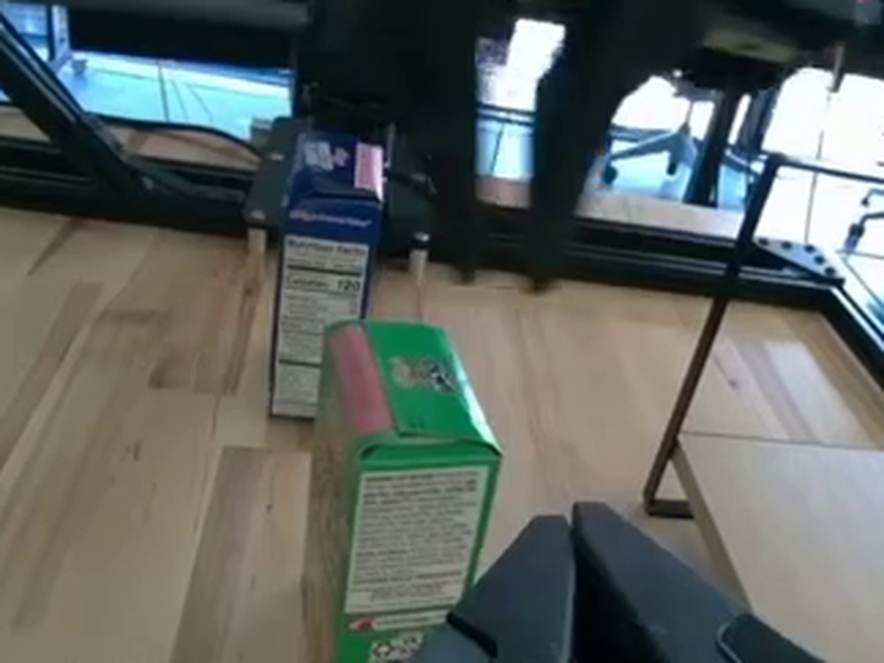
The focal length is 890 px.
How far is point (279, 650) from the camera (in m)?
0.325
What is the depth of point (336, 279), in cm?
39.4
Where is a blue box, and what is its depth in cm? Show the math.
Position in the image: (331, 205)
Edge pixels: (280, 272), (372, 279)
Apparent size = √((372 − 280)² + (279 − 272)²) = 92 px
Physical size ≈ 4.1 cm
Distance = focal length × physical size / apparent size = 890 × 4.1 / 92 = 39.7 cm
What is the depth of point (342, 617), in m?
0.269
